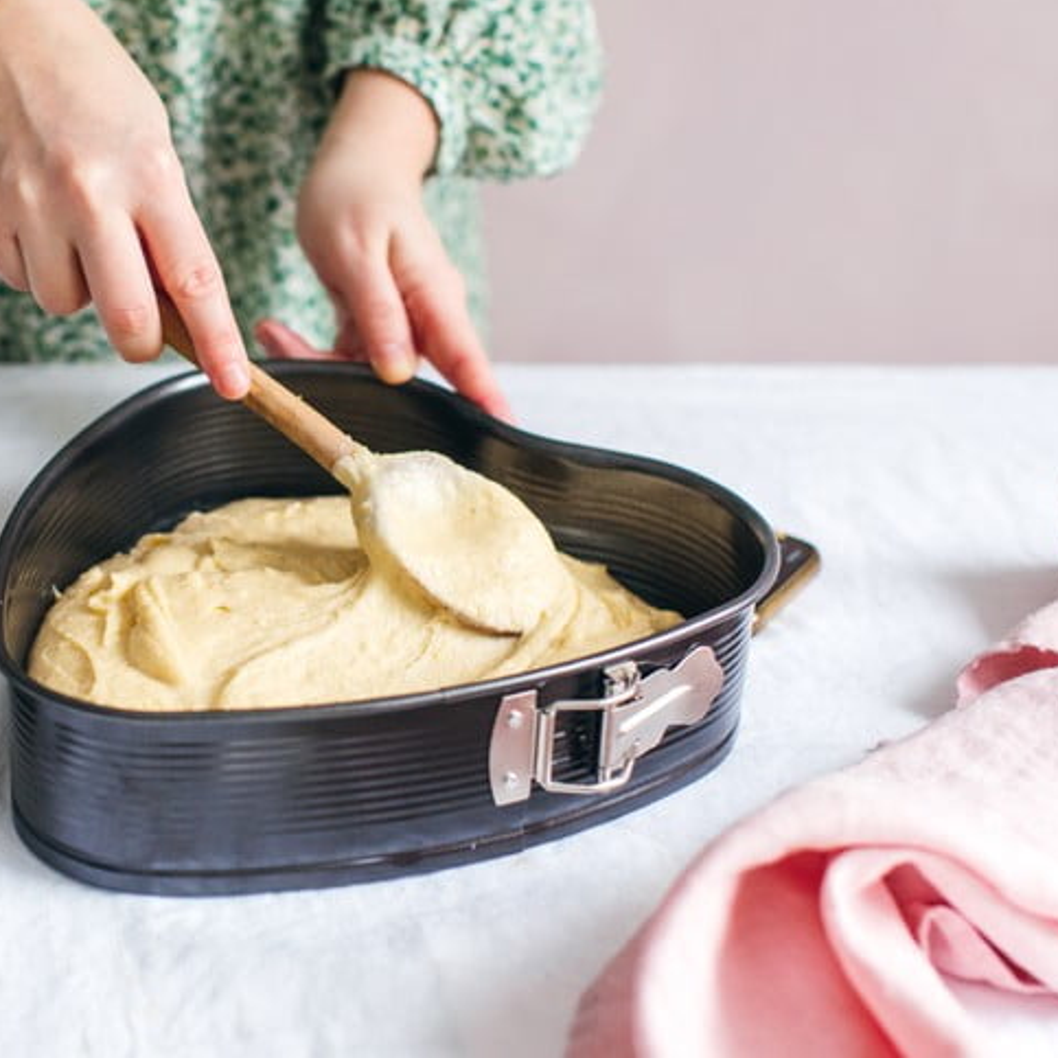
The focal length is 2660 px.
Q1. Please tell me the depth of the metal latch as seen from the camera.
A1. 76.4 cm

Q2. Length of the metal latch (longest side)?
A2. 7.2 cm

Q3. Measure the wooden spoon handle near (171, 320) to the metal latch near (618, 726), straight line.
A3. 20.7 cm

